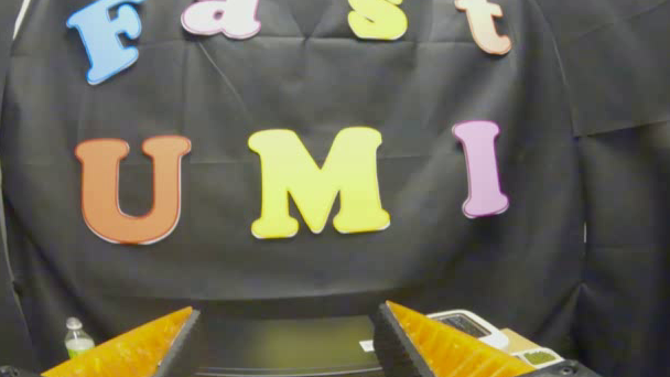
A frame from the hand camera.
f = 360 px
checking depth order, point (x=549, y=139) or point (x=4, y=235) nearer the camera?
Point (x=4, y=235).

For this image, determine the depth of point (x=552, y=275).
Estimated at 99.0 cm.

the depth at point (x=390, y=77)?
I'd say 98.9 cm.

